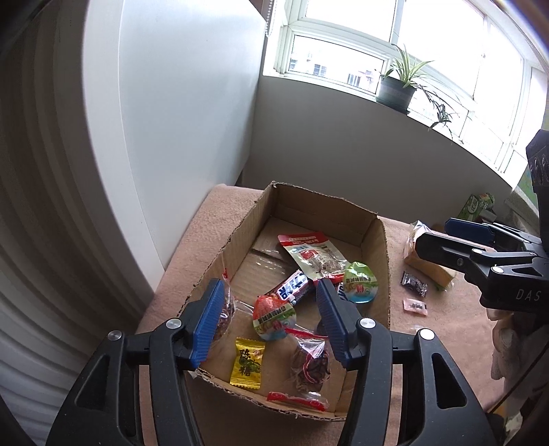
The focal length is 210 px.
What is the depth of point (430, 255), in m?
0.111
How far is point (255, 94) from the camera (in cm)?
60.0
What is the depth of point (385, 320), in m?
0.160
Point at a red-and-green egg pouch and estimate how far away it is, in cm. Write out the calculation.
Pixel: (272, 317)
Edges: (252, 317), (296, 320)
Apparent size = √((296 − 252)² + (320 − 317)²) = 44 px
True size ≈ 3.7 cm
Distance from the camera = focal length × true size / apparent size = 210 × 3.7 / 44 = 17.7 cm
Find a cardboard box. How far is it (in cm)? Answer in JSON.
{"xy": [384, 260], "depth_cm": 21.9}
